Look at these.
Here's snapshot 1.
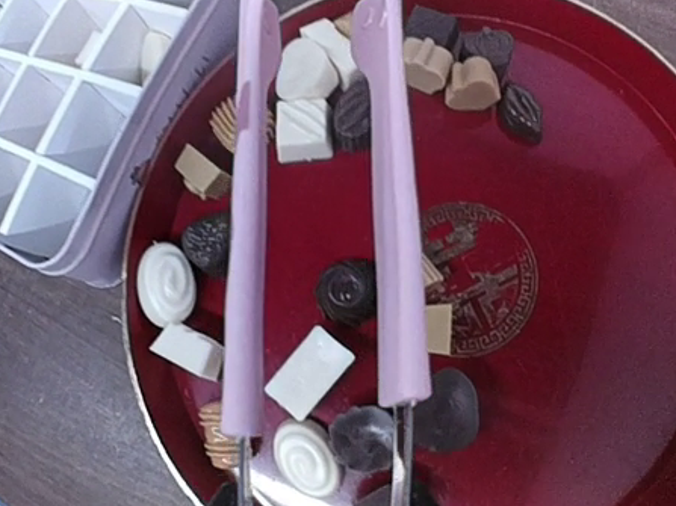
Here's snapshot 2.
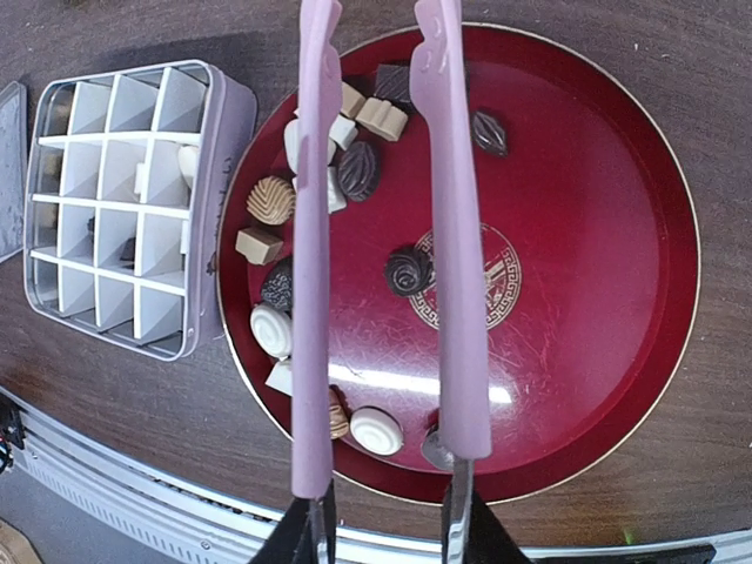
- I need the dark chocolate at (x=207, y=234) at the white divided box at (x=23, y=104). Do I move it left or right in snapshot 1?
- left
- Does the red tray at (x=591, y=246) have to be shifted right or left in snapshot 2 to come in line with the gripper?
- left
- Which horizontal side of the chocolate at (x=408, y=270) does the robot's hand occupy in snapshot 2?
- left
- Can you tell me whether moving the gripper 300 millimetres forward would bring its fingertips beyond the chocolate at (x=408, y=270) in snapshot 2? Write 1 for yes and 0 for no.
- 1
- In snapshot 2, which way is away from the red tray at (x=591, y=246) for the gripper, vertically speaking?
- down
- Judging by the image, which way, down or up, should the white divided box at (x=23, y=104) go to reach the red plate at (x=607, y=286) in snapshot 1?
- down
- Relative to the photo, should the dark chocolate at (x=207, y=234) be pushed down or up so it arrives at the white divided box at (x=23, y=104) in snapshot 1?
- up
